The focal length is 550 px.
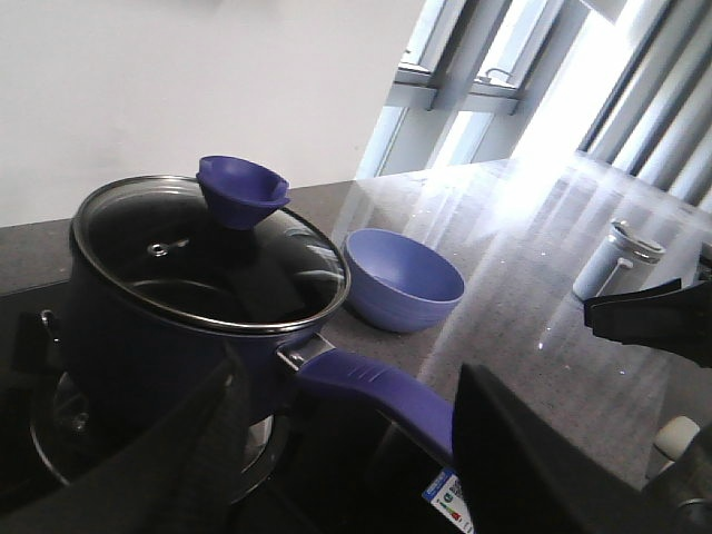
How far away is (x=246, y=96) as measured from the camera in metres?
0.67

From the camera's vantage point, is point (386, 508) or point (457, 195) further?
point (457, 195)

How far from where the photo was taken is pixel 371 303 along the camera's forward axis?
0.58 m

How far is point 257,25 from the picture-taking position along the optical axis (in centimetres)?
62.3

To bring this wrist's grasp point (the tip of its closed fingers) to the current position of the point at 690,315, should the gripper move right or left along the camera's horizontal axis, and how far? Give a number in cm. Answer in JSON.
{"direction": "right", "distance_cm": 21.1}

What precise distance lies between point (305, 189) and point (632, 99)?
208.3 centimetres

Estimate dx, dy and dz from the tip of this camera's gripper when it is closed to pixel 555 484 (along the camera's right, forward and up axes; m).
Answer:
(0.026, -0.044, 0.002)

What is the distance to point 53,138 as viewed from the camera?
0.51 meters

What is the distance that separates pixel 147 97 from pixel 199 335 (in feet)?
1.22

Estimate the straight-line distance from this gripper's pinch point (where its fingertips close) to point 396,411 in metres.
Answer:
0.15

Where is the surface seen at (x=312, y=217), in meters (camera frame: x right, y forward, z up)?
(-0.064, 0.778, 0.039)

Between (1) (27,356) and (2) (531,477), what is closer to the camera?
(2) (531,477)

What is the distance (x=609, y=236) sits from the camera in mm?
884

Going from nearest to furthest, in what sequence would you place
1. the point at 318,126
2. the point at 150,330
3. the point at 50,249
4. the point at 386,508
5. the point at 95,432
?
the point at 150,330 < the point at 95,432 < the point at 386,508 < the point at 50,249 < the point at 318,126

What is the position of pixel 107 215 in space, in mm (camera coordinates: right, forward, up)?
(-147, 324, 17)

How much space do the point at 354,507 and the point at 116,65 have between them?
0.44 m

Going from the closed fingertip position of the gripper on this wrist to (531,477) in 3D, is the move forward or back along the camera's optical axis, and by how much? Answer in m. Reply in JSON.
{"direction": "back", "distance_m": 0.041}

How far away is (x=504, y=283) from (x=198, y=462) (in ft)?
2.65

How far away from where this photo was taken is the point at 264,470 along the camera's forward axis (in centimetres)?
37.2

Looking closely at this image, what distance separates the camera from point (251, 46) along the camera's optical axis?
2.079ft

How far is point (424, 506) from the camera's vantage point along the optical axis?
41.4cm

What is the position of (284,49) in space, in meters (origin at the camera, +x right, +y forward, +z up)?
(-0.089, 0.677, 0.240)

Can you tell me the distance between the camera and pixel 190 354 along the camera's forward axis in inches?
11.09

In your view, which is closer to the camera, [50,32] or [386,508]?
[386,508]

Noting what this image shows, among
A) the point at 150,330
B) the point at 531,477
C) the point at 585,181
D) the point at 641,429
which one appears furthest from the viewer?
the point at 585,181

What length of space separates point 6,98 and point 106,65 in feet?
0.30

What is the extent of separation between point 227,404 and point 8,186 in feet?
1.66
